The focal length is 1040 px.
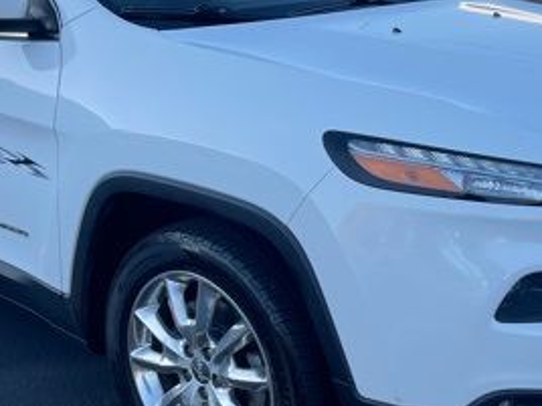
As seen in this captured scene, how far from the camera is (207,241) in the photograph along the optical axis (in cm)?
271

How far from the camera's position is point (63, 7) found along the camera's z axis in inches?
121

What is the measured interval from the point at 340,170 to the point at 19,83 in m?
1.21

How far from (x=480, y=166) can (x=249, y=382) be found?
86 cm

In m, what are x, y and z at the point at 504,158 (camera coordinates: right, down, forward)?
(0.52, -0.10, 2.34)

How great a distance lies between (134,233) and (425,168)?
1.06m

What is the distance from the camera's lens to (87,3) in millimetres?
3054

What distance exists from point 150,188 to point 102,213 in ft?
0.80

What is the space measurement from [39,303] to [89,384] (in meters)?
0.59

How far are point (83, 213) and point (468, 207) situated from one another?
46.8 inches

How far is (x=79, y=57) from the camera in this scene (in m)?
3.00

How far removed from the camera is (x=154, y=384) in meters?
3.04

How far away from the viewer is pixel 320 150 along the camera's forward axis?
8.04ft

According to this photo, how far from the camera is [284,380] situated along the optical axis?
2.61 meters

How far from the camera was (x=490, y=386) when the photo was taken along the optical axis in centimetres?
232

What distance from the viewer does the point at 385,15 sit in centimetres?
333

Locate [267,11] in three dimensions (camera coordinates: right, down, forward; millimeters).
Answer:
(-11, -602, 3259)

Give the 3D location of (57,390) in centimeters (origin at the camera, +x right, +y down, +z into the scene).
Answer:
(-77, 67, 371)
